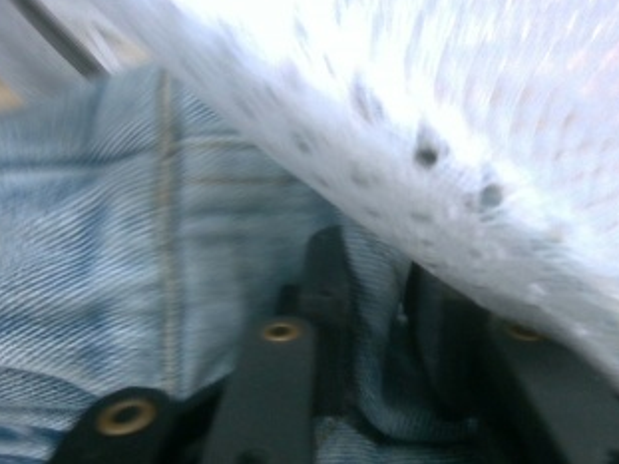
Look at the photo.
What is the direct line distance between point (321, 255) and point (146, 259)?
A: 3.9 centimetres
B: 2.7 centimetres
C: 1.9 centimetres
D: 5.7 centimetres
A

How far is point (261, 275) to point (480, 249)?
A: 11.9 centimetres
B: 5.1 centimetres
C: 7.8 centimetres
B

From this vantage point, how far off is point (480, 249)?
A: 3.7 centimetres
B: 6.4 centimetres
C: 11.2 centimetres
D: 19.4 centimetres
B

Range to point (104, 373)?
A: 5.8 centimetres
B: 9.0 centimetres
B

From where this photo was taken, how far away is point (213, 295)?
A: 4.0 centimetres
B: 2.6 centimetres
C: 6.2 centimetres
D: 9.7 centimetres
D

Let me know the depth of point (261, 275).
A: 5.2 centimetres
B: 2.7 centimetres
C: 19.1 centimetres
D: 10.0 centimetres
D

